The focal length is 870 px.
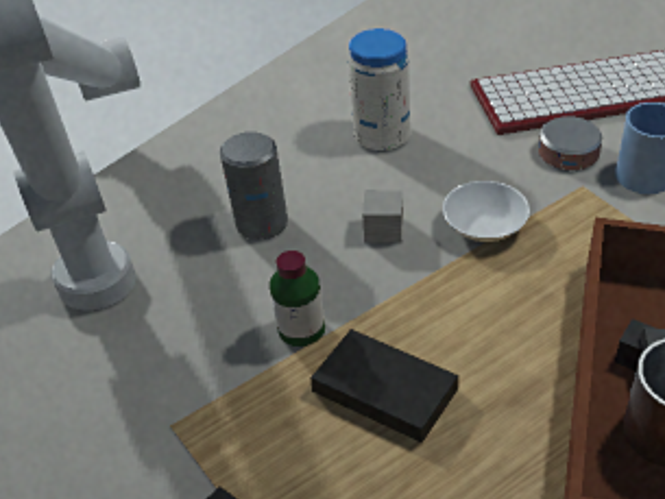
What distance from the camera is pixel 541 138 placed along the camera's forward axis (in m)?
1.170

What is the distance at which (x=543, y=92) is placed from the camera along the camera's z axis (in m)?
1.273

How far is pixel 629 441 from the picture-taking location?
83.9 cm

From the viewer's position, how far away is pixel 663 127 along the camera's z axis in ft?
3.686

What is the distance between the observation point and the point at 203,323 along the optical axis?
101.7 cm

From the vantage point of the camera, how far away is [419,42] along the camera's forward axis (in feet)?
4.684

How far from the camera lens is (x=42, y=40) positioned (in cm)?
73.4
